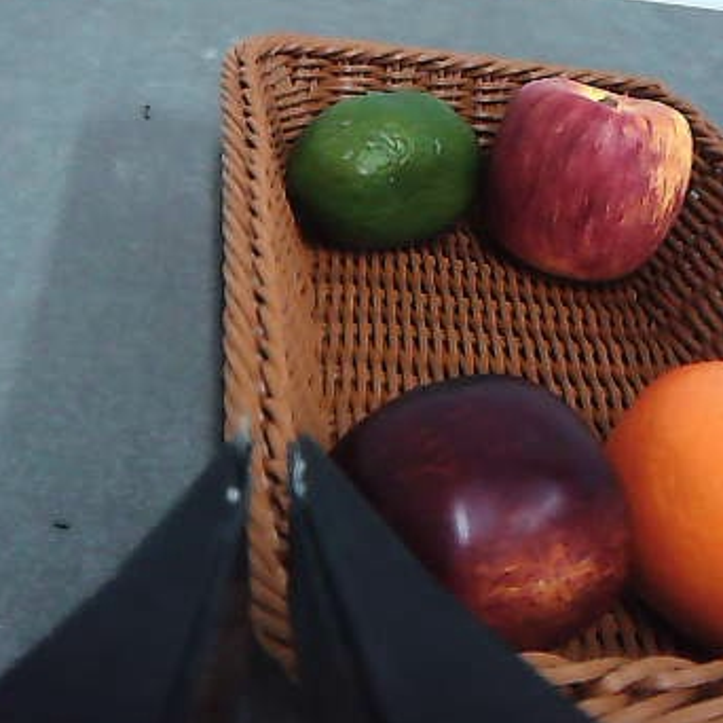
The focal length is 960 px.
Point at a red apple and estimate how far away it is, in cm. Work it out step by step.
Location: (586, 176)
Edges: (491, 158), (680, 207)
Size in the image = √((680 − 491)² + (207 − 158)²) = 195 px
True size ≈ 6.7 cm
Distance = focal length × true size / size in the image = 960 × 6.7 / 195 = 33.0 cm
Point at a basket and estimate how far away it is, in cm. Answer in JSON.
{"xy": [328, 328], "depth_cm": 32.4}
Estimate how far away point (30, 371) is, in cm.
30.4
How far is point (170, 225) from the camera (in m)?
0.385
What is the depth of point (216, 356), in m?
0.322
